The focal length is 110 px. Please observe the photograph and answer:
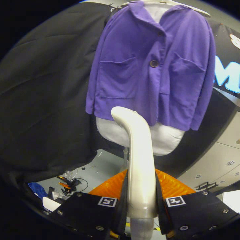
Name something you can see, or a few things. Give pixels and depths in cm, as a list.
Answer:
- white garment steamer [139, 157]: 11.8 cm

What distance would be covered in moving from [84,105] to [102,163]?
34.12 inches

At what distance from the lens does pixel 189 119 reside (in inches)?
10.76

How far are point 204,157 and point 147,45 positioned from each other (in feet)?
1.637

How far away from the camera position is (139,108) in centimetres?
29.3

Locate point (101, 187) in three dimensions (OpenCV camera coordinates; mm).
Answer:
(-23, 76, 89)

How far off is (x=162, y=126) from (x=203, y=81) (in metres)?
0.201

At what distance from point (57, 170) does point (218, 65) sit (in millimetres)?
1792

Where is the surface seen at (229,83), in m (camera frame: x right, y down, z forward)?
(0.795, -0.344, 0.459)

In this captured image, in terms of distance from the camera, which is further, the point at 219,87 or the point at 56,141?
the point at 56,141

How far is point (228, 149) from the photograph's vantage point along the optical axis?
0.787 ft

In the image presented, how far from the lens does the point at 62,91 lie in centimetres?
72.0

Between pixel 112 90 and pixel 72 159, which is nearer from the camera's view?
pixel 112 90

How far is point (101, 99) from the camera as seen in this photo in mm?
349

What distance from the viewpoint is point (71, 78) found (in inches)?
28.58

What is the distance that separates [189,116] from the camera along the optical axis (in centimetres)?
26.9

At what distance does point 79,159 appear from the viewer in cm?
108.4

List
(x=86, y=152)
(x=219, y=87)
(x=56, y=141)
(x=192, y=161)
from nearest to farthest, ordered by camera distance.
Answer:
(x=192, y=161)
(x=219, y=87)
(x=56, y=141)
(x=86, y=152)
